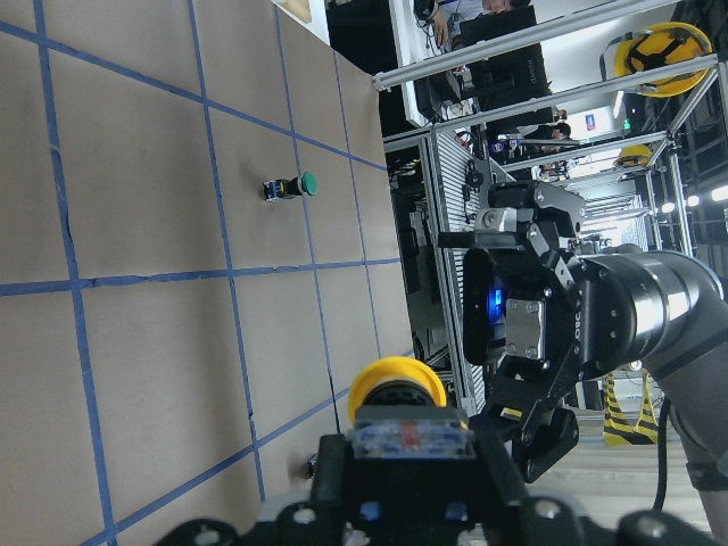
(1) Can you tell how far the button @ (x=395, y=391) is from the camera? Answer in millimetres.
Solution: Maybe 188 millimetres.
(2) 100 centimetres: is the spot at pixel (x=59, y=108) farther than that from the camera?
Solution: no
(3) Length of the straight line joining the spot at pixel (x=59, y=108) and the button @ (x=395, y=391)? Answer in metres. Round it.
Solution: That's roughly 0.50 metres.
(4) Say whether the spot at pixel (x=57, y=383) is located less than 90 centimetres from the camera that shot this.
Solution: yes
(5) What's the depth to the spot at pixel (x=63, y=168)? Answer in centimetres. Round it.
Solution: About 52 centimetres.
